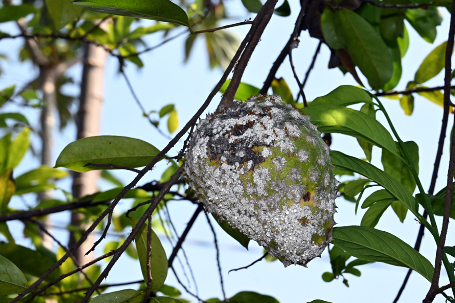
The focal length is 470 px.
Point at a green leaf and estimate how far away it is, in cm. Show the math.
Location: (106, 153)
Opposite edges: (59, 156), (159, 150)
Apparent span = √((159 − 59)² + (156 − 150)²) = 100 px
Real span ≈ 11.1 cm
Depth = focal length × real span / apparent span = 470 × 11.1 / 100 = 52.2 cm
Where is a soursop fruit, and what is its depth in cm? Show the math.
Location: (266, 177)
Opposite edges: (217, 114), (323, 249)
Apparent span = √((323 − 217)² + (249 − 114)²) = 172 px
Real span ≈ 14.9 cm
Depth = focal length × real span / apparent span = 470 × 14.9 / 172 = 40.7 cm
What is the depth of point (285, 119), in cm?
42.4
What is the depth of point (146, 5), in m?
0.455
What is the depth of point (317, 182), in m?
0.405
